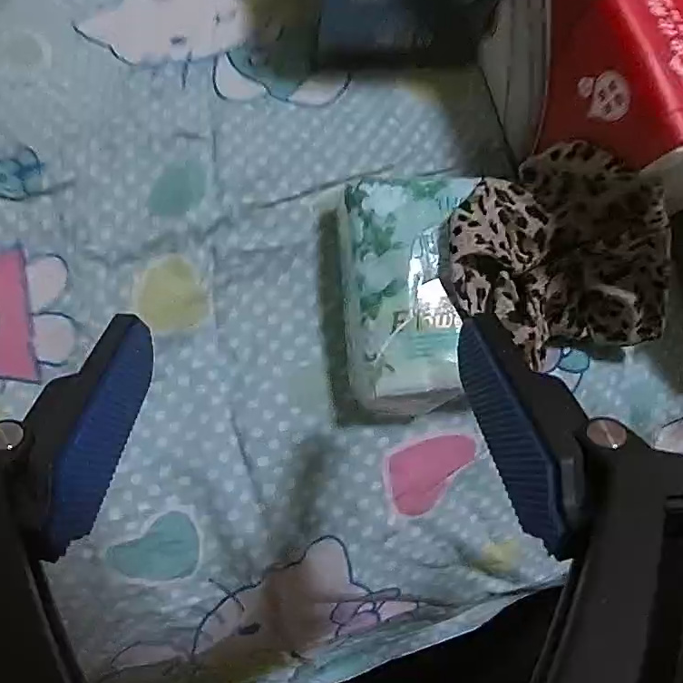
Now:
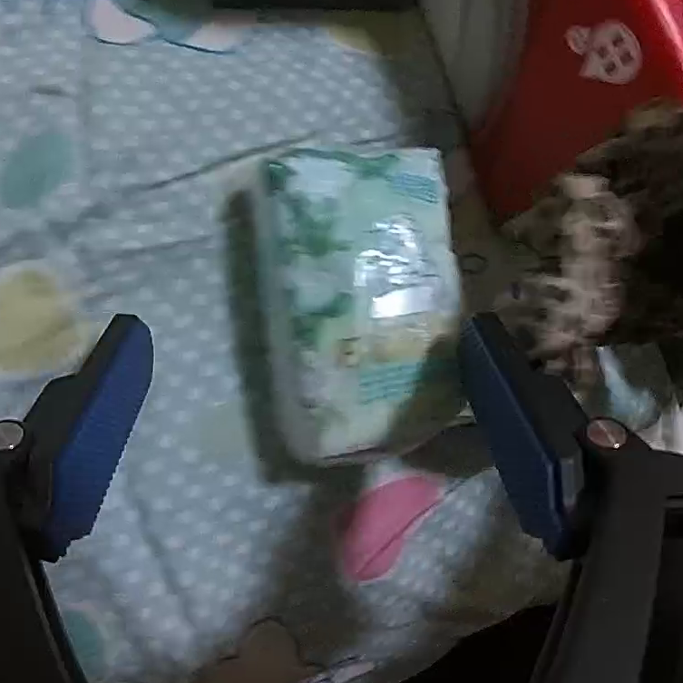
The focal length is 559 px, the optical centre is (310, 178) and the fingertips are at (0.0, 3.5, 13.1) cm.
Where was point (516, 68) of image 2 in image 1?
[544, 111]
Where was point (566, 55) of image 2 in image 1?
[577, 99]
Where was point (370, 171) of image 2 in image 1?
[423, 194]
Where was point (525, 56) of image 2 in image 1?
[549, 102]
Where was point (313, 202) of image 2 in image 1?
[379, 216]
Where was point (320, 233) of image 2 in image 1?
[383, 237]
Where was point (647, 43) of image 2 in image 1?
[635, 86]
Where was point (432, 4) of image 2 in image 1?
[486, 62]
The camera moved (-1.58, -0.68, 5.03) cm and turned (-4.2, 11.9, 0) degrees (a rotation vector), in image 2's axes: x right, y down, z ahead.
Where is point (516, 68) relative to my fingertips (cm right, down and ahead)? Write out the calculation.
In image 1: (544, 111)
Lens distortion: too large to triangulate
Estimated depth ≈ 16.0 cm
Right of the camera ≈ 6.3 cm
Down from the camera ≈ -3.4 cm
Offset = (right, down, depth) - fingertips = (6.3, -3.4, 16.0) - (0.0, 3.5, 13.1) = (6.3, -6.9, 2.9) cm
Between the fingers? no
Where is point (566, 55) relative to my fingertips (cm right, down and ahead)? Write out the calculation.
In image 1: (577, 99)
Lens distortion: significant, but it mostly cancels in the depth
Without the rotation = (577, 99) rotated by (4.2, -11.9, 0) degrees = (448, 64)
Shift in x = 448 - 566 = -118 px
Pixels from centre = 448 - 310 = 138 px
Depth = (focal length × move right - pixels from centre × move ahead) / shift = (559 × (-1.58) - 138 × 5.03) / (-118) = (-883.22 - 694.14) / (-118) = -1577.36 / (-118) = 13.4 cm
Right of the camera ≈ 6.8 cm
Down from the camera ≈ -3.2 cm
Offset = (right, down, depth) - fingertips = (6.8, -3.2, 13.4) - (0.0, 3.5, 13.1) = (6.8, -6.7, 0.3) cm
Between the fingers? no
